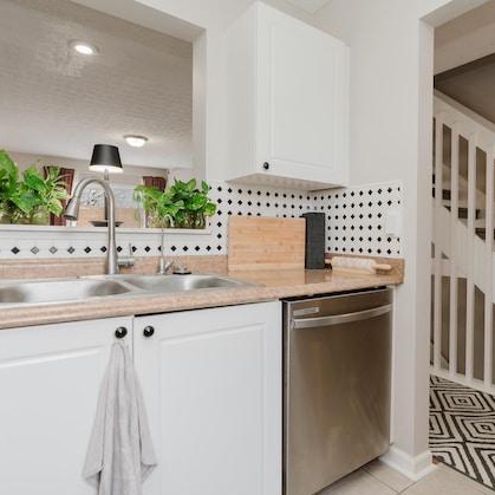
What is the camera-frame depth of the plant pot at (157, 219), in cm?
181.0
